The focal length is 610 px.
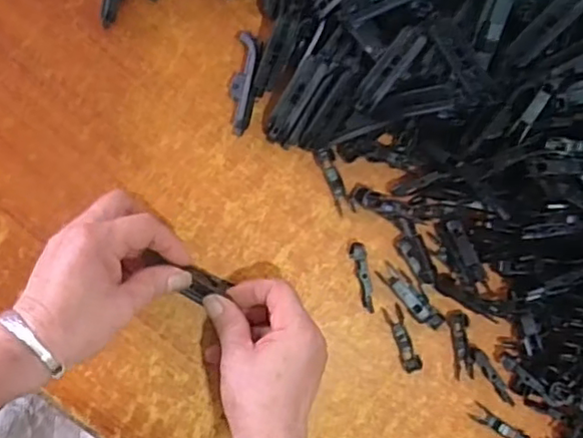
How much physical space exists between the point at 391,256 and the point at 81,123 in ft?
0.85

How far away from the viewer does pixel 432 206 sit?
492 mm

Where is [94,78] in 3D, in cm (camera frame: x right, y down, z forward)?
(-14.7, -10.5, 46.5)

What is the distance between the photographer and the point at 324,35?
0.45m

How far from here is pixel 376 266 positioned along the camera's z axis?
0.49 m

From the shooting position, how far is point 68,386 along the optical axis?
1.512 feet

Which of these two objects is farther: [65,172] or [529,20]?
[65,172]

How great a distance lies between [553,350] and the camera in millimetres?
491

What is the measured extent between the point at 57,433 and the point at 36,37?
34.4 centimetres

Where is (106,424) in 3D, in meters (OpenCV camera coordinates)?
(-0.139, 0.155, 0.465)

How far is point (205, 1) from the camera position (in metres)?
0.47

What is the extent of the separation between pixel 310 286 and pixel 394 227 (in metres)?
0.08

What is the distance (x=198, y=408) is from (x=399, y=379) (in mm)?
161

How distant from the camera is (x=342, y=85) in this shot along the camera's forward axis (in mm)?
452

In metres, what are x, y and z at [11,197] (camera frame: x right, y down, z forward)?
(-0.205, -0.015, 0.456)

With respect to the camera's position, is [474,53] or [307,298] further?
[307,298]

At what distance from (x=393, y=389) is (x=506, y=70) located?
26.0cm

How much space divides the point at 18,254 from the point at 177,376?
0.489 ft

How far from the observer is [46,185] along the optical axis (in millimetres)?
460

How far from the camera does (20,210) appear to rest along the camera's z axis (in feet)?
1.50
